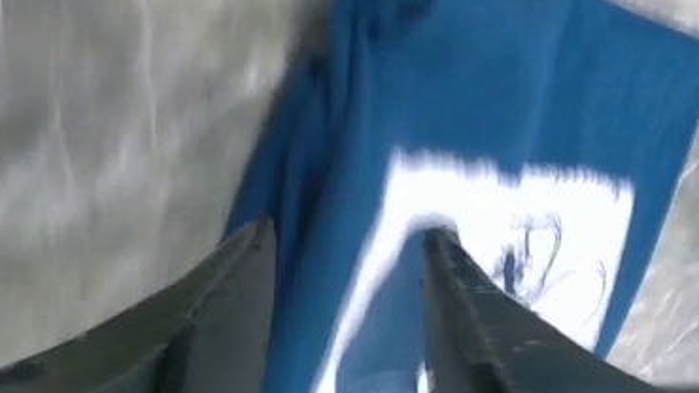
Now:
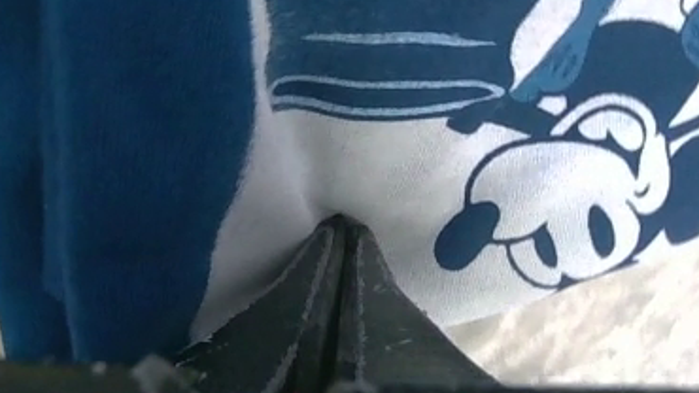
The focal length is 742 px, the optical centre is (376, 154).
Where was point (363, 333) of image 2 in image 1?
on the gripper
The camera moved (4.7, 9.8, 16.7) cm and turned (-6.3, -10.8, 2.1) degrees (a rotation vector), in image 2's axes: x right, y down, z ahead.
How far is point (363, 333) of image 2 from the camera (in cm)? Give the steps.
Same point in image 1: it moves with the camera, so can't triangulate
Depth ≈ 8.9 cm
